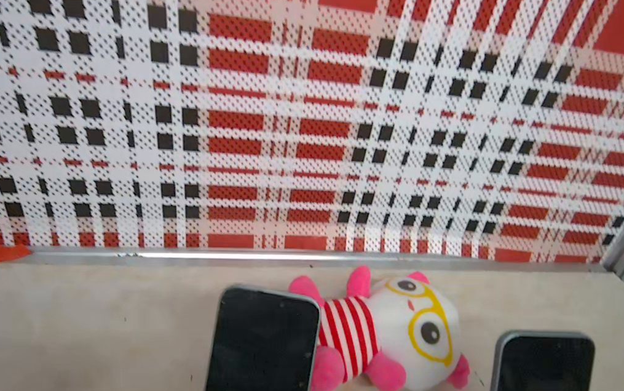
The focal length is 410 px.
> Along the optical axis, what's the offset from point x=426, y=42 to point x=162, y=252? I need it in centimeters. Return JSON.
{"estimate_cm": 8.6}
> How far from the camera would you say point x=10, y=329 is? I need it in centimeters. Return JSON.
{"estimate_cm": 42.6}
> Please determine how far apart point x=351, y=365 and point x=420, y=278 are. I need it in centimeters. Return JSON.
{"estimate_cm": 15.5}
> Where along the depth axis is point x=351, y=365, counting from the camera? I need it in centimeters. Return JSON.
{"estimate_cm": 39.6}
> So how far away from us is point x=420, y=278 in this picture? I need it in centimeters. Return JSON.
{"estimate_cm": 50.2}
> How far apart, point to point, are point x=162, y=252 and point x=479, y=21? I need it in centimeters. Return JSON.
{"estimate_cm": 50.5}
